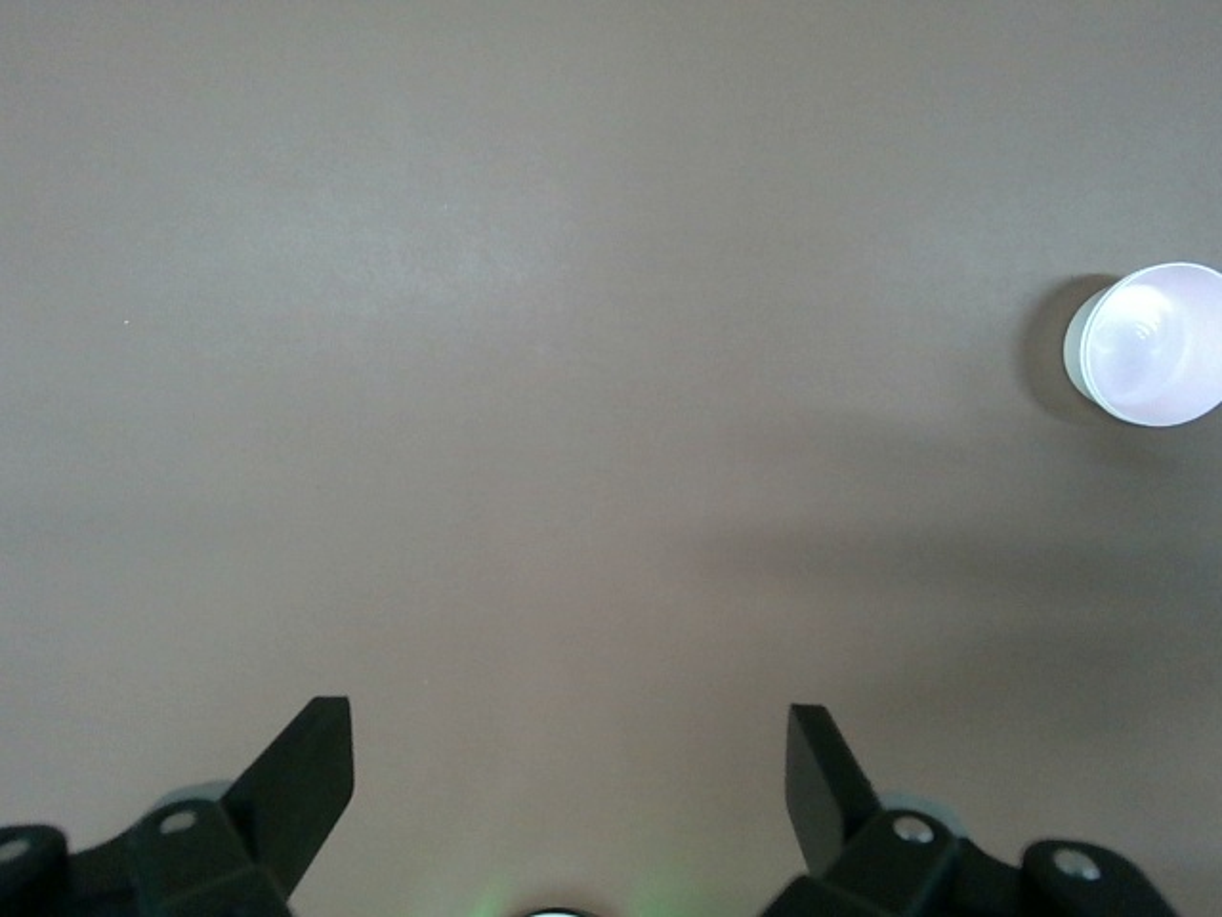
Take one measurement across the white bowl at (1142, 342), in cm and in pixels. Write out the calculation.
Physical span ≈ 11.7 cm
Opposite edges: (1142, 270), (1142, 425)
Span in the image = 425 - 270 = 155 px
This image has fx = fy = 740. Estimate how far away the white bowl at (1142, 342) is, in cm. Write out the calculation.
Depth = focal length × physical span / span in the image = 740 × 11.7 / 155 = 55.9 cm
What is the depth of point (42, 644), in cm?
66.1
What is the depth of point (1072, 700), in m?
0.64
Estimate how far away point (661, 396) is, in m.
0.61
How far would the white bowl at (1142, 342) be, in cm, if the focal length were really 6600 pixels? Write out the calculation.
Depth = focal length × physical span / span in the image = 6600 × 11.7 / 155 = 498.2 cm
